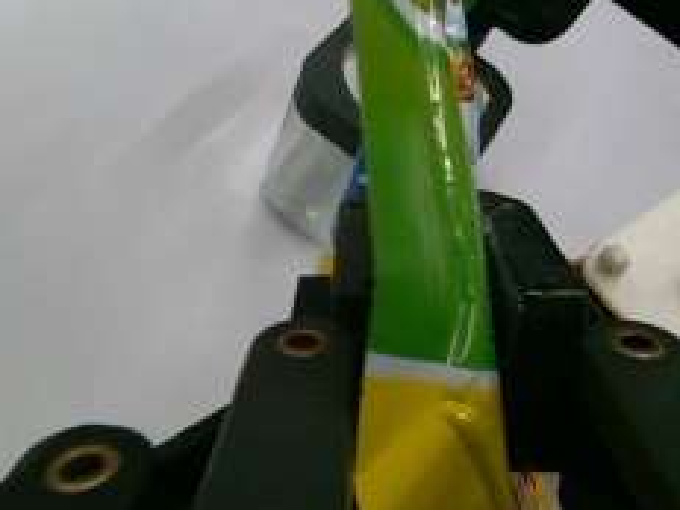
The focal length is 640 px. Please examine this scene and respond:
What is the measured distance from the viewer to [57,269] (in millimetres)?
252

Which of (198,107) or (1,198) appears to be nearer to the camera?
(1,198)

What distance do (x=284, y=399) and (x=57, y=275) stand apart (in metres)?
0.213

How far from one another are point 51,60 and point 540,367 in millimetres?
287

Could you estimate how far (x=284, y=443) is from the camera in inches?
2.34

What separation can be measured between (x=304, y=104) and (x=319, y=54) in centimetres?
2.1

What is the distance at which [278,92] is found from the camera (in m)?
0.326

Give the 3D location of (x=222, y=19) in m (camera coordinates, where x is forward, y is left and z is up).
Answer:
(0.338, 0.063, 0.126)

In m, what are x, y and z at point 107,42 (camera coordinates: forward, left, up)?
(0.309, 0.113, 0.103)

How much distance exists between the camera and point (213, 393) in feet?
0.815

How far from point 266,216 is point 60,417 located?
0.117 meters

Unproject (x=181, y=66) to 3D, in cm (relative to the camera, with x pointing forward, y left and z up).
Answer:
(31.5, 7.9, 9.3)

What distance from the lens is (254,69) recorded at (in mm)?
329

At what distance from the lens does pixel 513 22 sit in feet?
0.840

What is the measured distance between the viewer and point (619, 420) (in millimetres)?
62

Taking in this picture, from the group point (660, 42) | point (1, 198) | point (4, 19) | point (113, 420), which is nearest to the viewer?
point (113, 420)

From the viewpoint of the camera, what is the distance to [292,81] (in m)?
0.333

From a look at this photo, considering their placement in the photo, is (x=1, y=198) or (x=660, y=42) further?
(x=660, y=42)

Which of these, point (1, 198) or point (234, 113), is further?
point (234, 113)

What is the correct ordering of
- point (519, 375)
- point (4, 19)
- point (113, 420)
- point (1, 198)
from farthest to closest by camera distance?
1. point (4, 19)
2. point (1, 198)
3. point (113, 420)
4. point (519, 375)

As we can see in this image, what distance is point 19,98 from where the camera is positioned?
28.1cm

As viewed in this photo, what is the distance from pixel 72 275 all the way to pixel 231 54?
0.144m

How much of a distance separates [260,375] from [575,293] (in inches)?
1.52
